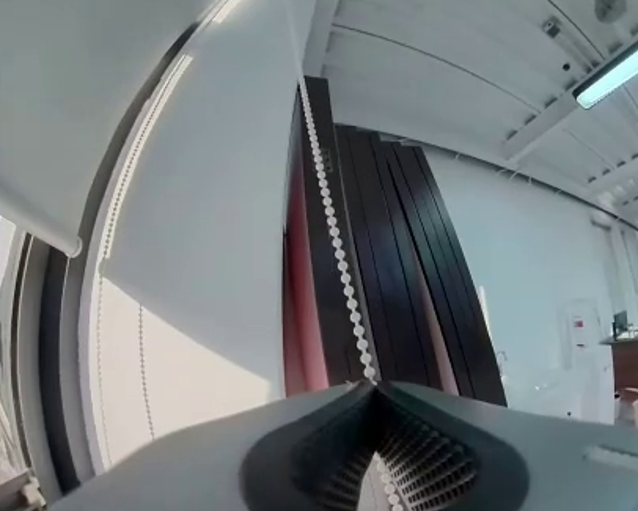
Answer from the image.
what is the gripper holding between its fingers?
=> a white beaded chain
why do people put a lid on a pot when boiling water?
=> to keep heat in so it boils faster
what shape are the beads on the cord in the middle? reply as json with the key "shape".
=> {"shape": "round"}
Tell me how far it is between the white wall at x=541, y=280 and the surface at x=289, y=82. (Unit: mm)
=> 2390mm
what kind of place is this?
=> it's an indoor room with white walls, a white ceiling with beams, and a window at the left.
